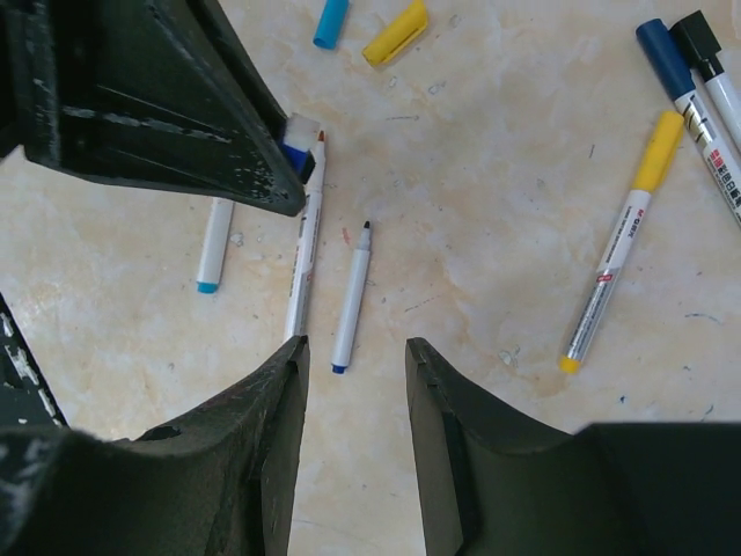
[INFO] the yellow cap near (667, 136) lateral position vs fingertips: right: 15 cm
[INFO] lateral correction for the blue cap near (669, 66): right
